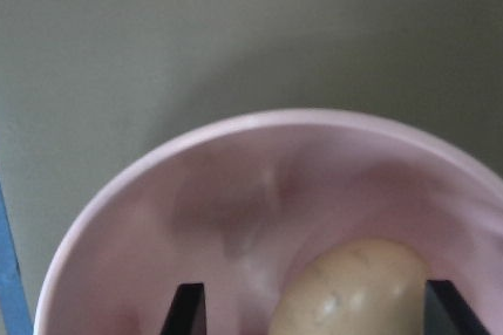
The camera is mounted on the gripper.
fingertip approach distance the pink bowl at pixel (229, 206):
10 millimeters
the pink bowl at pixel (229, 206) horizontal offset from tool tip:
25 millimeters left
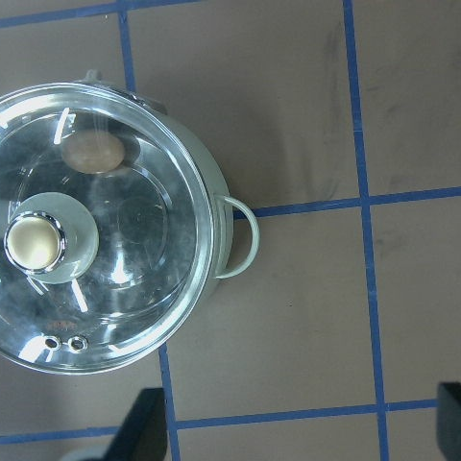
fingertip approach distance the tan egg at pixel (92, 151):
269 millimeters
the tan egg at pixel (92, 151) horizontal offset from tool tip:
175 millimeters left
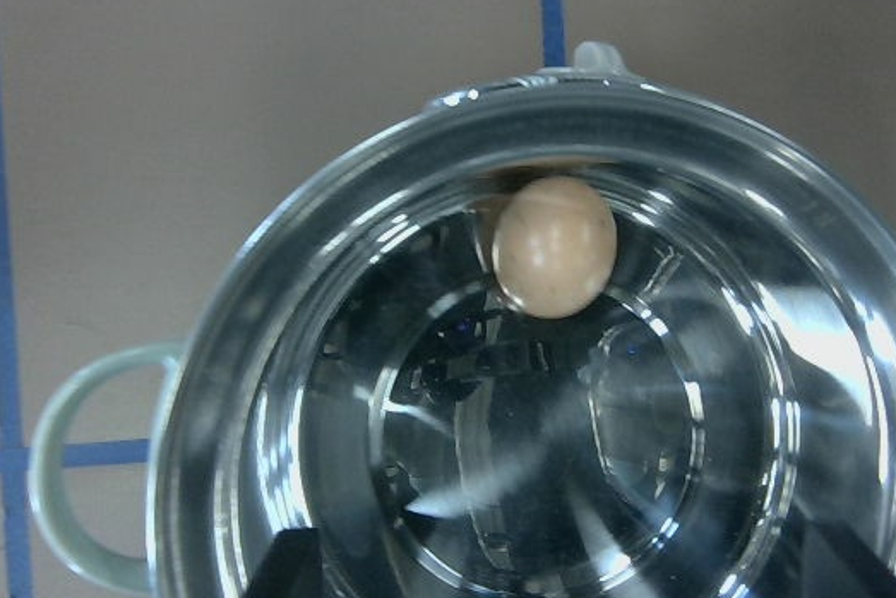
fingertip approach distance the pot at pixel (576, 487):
154 millimeters
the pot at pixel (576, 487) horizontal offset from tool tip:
20 millimeters right
